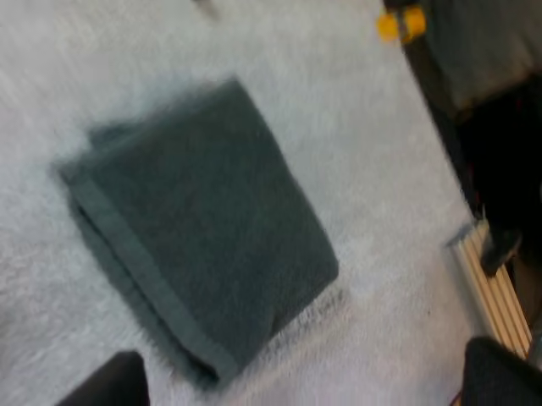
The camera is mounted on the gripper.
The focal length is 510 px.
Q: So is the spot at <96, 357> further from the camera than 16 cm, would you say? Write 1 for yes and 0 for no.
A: 1
